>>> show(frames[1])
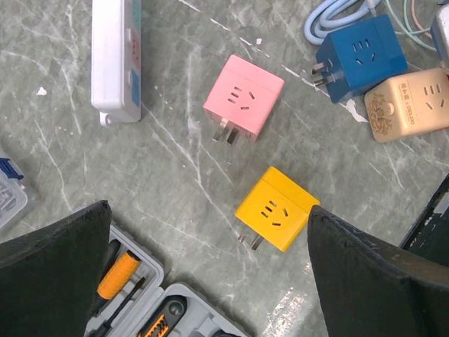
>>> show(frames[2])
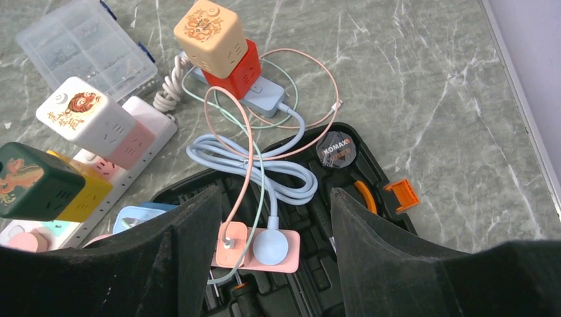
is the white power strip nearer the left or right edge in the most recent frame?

Left

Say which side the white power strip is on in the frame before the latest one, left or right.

Left

